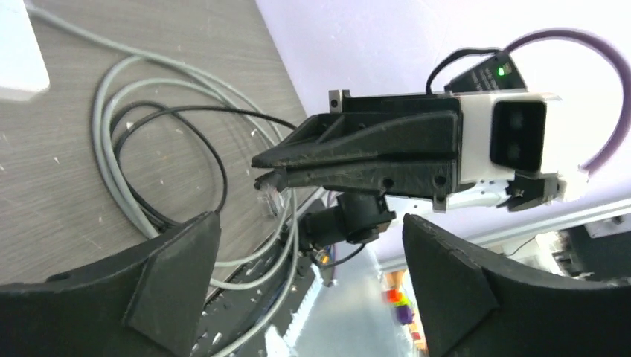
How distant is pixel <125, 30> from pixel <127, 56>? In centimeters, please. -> It's about 3.4 centimeters.
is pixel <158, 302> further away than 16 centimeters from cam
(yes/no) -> No
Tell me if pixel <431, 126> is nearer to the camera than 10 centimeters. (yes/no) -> No
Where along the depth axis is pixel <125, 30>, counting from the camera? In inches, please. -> Pixel <125, 30> sits about 13.7 inches away.
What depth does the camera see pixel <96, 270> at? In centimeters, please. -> Around 7.9 centimeters.
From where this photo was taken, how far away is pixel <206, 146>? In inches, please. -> I'd estimate 15.9 inches.
